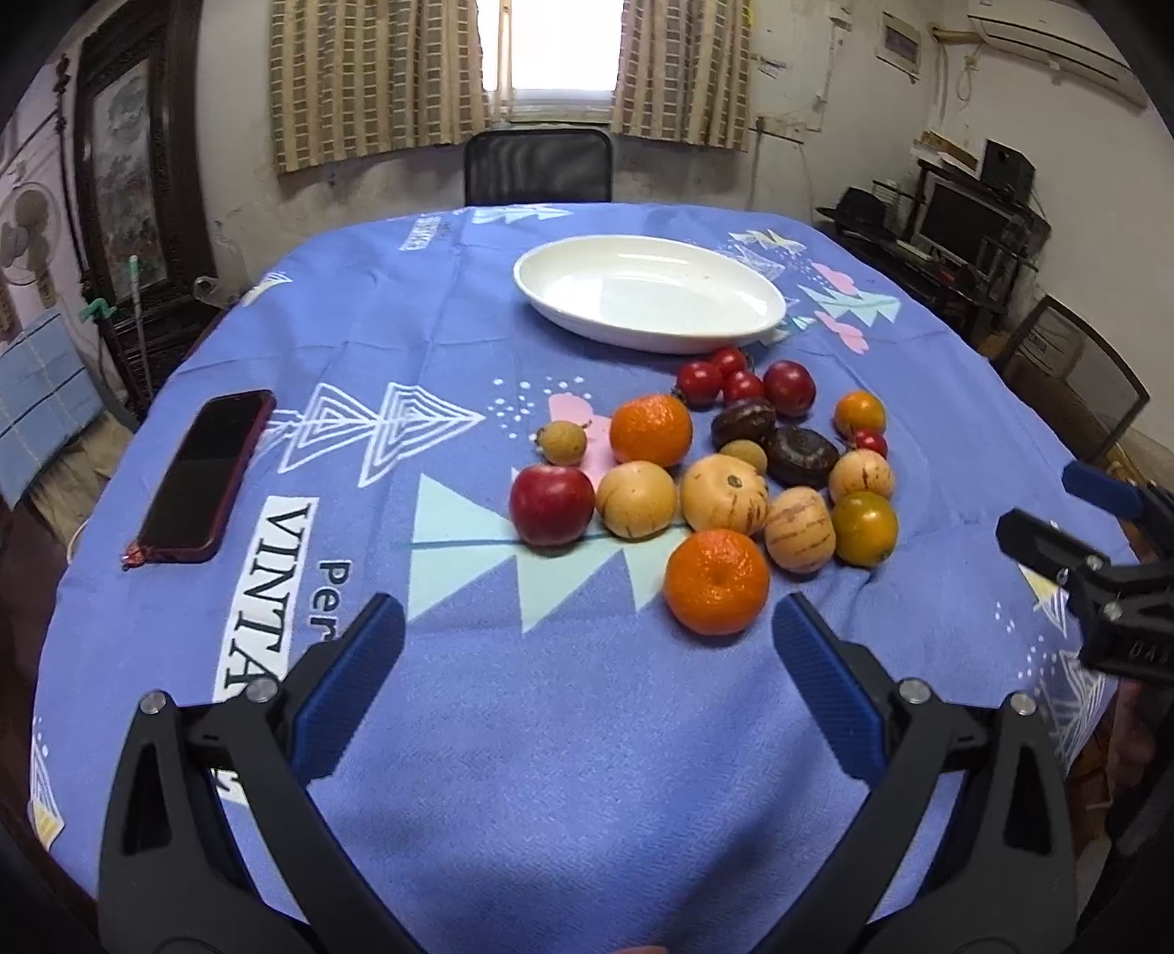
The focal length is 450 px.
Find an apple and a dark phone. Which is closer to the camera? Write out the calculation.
Apple: pixel (552, 501), depth ≈ 19.5 cm
Dark phone: pixel (234, 419), depth ≈ 26.0 cm
Comparison: 19.5 < 26.0
Closer: apple
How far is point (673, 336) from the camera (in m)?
0.30
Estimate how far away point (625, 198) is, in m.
1.35
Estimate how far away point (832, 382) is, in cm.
32.9
